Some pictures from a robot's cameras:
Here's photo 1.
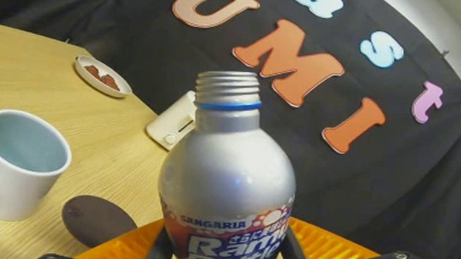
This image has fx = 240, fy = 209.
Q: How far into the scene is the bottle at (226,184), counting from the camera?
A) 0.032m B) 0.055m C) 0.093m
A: C
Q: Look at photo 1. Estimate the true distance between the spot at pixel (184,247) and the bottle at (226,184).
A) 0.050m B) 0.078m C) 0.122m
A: A
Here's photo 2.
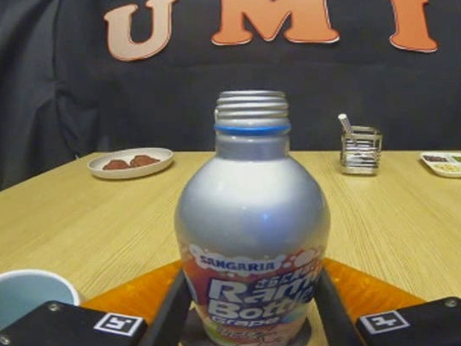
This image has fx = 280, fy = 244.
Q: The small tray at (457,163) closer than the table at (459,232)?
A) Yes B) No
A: B
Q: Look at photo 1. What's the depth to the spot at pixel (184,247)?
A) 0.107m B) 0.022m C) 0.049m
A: A
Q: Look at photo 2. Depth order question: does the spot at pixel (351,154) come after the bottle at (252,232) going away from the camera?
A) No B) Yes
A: B
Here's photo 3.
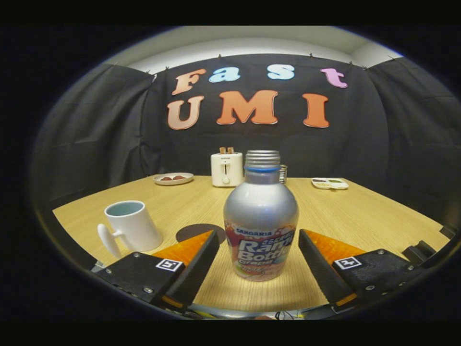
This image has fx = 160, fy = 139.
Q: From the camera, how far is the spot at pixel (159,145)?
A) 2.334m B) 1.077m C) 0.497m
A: B
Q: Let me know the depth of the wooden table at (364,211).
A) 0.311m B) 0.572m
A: A
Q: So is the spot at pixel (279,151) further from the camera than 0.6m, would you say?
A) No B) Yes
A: B
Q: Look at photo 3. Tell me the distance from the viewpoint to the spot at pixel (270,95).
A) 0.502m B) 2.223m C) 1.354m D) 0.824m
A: D
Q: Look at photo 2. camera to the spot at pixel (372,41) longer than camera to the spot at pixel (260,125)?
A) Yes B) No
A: A
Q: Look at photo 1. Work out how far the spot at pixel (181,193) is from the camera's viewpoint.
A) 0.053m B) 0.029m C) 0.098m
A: C
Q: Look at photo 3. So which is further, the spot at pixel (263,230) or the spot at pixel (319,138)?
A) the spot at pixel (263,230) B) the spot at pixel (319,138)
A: B
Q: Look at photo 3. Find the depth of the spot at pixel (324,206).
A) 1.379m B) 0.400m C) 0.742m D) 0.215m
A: B
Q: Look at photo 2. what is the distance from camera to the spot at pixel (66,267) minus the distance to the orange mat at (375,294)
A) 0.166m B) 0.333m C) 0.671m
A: A
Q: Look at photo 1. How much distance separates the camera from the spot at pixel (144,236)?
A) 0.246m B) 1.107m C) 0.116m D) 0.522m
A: C
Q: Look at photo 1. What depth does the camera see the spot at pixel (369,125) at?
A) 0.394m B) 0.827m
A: B
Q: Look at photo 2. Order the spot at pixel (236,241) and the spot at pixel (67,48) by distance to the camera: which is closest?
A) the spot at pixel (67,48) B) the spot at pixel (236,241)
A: B
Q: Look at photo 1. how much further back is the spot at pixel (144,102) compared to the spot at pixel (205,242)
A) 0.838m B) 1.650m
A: A
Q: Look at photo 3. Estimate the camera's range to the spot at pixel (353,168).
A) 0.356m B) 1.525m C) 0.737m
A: C
